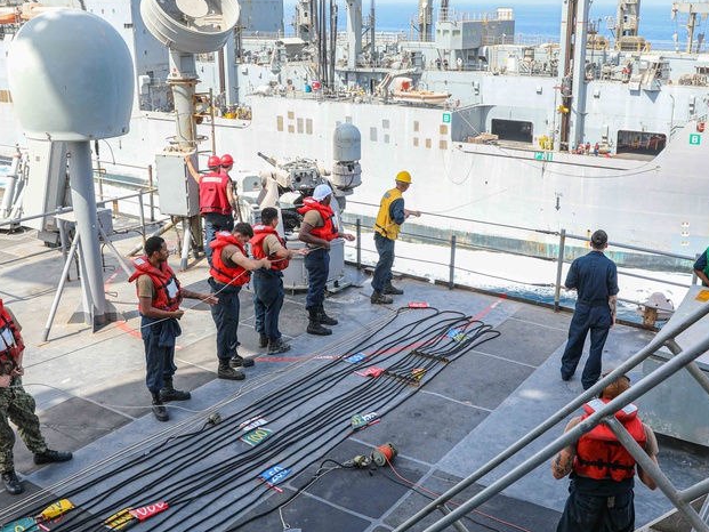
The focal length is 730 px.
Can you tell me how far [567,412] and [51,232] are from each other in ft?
33.4

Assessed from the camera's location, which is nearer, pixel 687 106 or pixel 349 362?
pixel 349 362

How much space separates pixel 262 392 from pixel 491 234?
20.9 m

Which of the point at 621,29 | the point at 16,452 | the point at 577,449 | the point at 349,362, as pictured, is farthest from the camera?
the point at 621,29

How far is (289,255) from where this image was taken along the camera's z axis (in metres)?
7.43

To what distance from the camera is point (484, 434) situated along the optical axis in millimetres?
6121

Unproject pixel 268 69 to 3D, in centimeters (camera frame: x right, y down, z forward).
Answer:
(-404, -935, 3482)

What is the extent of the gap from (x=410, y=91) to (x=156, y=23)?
57.9ft

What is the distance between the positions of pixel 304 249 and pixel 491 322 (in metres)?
2.36

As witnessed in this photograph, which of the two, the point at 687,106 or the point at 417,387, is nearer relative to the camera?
the point at 417,387

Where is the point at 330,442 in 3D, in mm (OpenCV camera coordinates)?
(-192, 1445, 6032)

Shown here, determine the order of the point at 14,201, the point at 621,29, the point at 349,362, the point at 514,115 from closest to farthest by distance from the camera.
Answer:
the point at 349,362 → the point at 14,201 → the point at 514,115 → the point at 621,29

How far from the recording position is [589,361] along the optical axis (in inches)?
262

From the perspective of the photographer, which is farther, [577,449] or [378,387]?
[378,387]

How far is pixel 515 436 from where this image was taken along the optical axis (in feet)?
19.9

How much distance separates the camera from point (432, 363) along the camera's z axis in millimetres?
7492

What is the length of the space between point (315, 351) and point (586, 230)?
18.9 m

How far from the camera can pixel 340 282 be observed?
9745 mm

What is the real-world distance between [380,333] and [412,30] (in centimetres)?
3629

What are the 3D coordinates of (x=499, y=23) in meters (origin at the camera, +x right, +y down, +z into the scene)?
(7.36, -12.29, 36.67)

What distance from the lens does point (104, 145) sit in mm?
36987

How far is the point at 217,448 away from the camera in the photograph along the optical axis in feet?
19.7

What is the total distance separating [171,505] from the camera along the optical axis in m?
5.26
